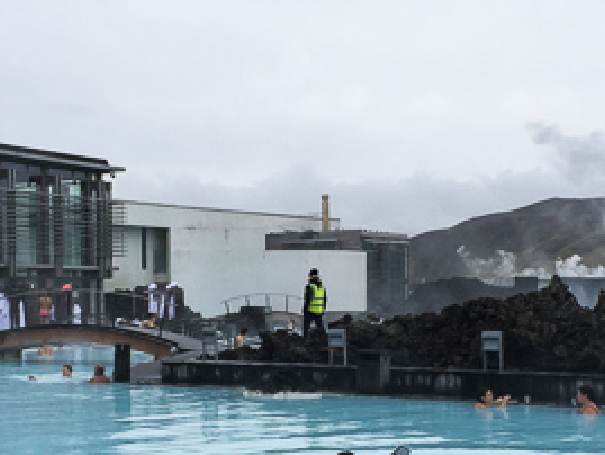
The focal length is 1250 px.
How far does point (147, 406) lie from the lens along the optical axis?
2154 cm

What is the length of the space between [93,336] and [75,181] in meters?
17.0

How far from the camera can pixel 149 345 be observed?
30.3 metres

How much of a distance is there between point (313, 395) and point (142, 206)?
28265 mm

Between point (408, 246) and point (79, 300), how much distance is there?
21202 mm

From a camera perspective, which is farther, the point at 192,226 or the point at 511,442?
the point at 192,226

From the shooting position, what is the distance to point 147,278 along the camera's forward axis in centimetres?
5063

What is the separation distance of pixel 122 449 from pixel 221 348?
17304 mm

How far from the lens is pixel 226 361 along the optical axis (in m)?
25.8

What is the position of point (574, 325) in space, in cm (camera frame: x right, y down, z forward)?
(475, 172, 2196)

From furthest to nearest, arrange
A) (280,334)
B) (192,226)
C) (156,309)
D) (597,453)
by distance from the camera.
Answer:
(192,226)
(156,309)
(280,334)
(597,453)

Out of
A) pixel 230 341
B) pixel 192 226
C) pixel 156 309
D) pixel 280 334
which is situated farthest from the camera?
pixel 192 226

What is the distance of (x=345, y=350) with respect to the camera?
2350 cm

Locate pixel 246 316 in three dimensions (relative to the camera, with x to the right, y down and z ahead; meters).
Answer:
(-1.76, 2.78, 39.00)

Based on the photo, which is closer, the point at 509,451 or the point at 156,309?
the point at 509,451

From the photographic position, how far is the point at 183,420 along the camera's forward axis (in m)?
19.0

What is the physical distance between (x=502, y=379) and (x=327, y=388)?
3591 mm

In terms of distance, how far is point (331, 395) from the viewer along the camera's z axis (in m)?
22.9

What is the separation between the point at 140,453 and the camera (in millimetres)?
14893

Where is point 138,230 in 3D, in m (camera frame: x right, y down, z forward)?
(-6.66, 0.15, 50.66)

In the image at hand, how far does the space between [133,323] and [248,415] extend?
17442 millimetres

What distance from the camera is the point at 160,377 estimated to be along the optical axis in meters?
26.7

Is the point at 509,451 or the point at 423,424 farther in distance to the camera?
the point at 423,424
